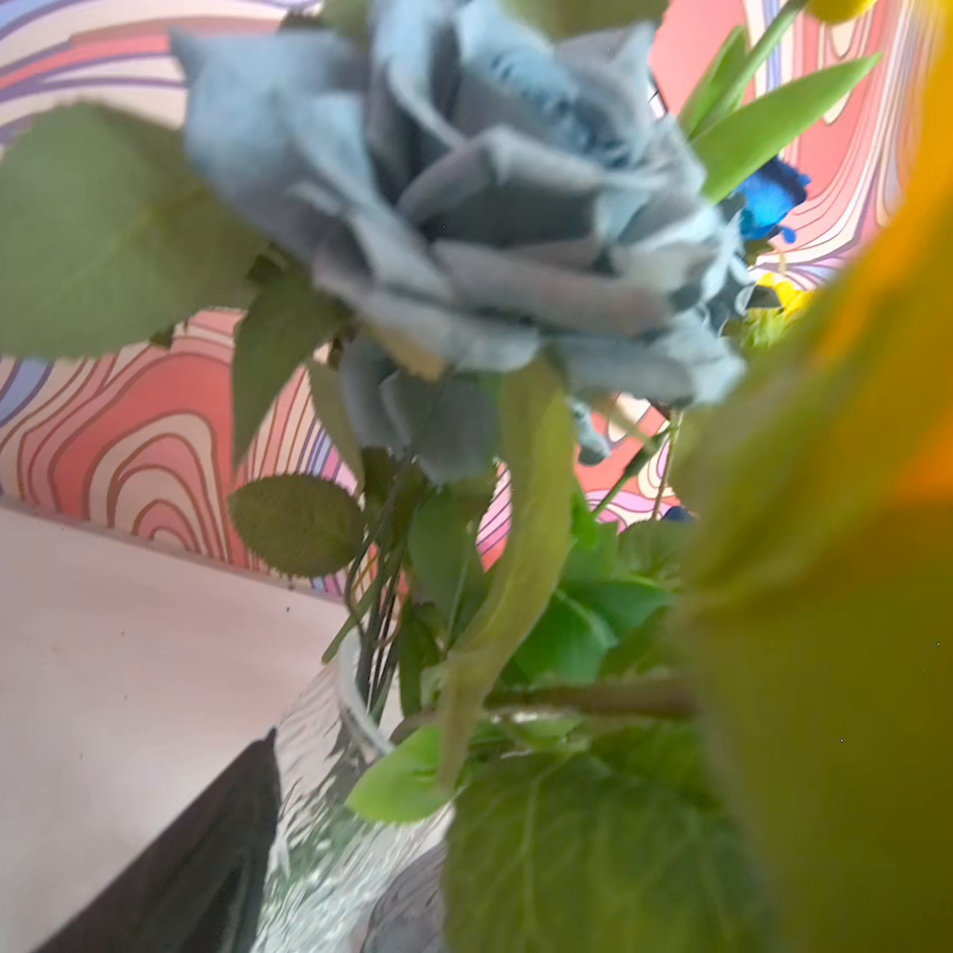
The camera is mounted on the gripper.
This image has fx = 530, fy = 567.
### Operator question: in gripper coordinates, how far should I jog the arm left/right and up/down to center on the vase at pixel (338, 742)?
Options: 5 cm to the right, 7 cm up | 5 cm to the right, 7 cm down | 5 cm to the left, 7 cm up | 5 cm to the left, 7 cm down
5 cm to the left, 7 cm down

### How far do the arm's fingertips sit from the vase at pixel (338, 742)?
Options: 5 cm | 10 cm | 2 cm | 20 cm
10 cm

